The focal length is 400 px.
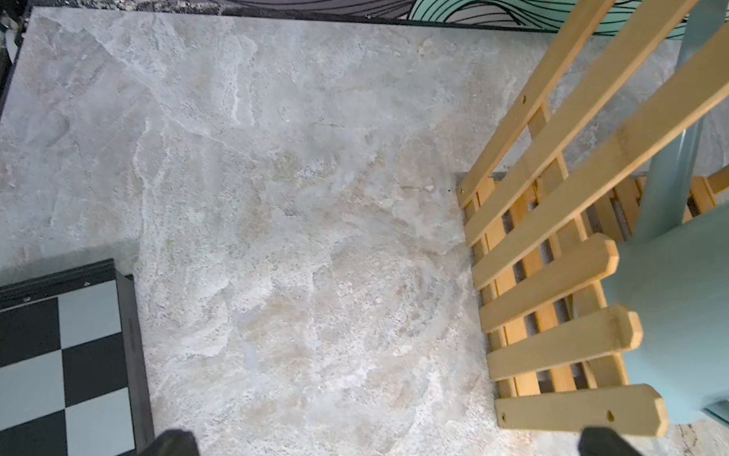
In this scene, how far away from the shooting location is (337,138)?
1.316 feet

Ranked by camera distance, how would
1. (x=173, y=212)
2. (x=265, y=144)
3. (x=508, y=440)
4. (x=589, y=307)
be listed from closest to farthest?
(x=589, y=307) → (x=508, y=440) → (x=173, y=212) → (x=265, y=144)

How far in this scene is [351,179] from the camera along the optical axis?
38.6cm

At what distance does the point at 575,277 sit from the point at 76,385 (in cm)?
31.2

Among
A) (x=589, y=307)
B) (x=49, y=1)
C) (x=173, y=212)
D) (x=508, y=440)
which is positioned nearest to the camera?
(x=589, y=307)

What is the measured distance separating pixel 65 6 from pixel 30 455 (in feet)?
1.388

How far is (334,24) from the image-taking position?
1.512 ft

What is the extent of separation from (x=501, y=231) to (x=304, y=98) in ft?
0.772

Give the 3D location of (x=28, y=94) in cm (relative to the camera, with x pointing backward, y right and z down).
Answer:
(-38.1, -30.7, -11.5)

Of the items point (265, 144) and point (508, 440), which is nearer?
point (508, 440)

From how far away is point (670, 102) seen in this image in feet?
0.503

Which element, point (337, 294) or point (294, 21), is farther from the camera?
point (294, 21)

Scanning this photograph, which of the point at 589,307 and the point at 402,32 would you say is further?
the point at 402,32

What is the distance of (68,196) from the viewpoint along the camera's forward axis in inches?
13.73

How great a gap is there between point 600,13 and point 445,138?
0.223 meters

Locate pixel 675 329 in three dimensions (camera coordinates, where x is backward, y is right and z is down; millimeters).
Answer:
(-245, 202, 61)

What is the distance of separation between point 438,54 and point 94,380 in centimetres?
43.1

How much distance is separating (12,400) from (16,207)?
6.18 inches

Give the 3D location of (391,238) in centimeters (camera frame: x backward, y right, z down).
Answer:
(-36.7, 2.7, 0.9)

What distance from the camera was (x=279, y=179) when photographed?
1.237 feet

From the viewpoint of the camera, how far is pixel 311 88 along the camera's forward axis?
42.1cm

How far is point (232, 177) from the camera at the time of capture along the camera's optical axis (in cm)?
37.2

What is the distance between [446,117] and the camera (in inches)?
16.82
